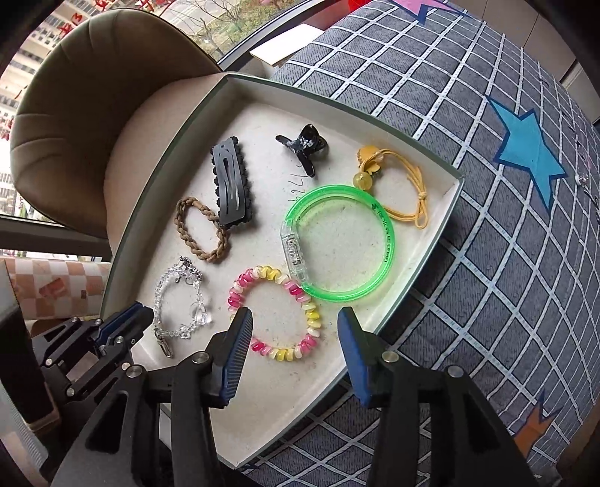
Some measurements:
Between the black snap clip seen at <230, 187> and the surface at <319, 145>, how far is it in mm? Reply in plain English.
The Euclidean distance from the surface at <319, 145> to the black snap clip seen at <230, 187> measures 76 mm.
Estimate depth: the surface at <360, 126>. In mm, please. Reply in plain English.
The surface at <360, 126> has a depth from the camera of 139 mm.
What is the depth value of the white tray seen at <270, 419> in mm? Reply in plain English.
Relative to the camera, the white tray seen at <270, 419> sits at a depth of 164 mm.
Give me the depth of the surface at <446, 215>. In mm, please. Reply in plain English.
The depth at the surface at <446, 215> is 114 mm.
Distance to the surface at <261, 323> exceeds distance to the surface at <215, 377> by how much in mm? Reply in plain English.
Subtracting the depth of the surface at <215, 377> from that of the surface at <261, 323> gives 99 mm.
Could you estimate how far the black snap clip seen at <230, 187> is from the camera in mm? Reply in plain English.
From the viewpoint of this photo, the black snap clip seen at <230, 187> is 173 mm away.
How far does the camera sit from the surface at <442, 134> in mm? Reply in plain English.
The surface at <442, 134> sits 143 mm from the camera.
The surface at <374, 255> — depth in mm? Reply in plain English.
From where the picture was taken, the surface at <374, 255> is about 152 mm away.
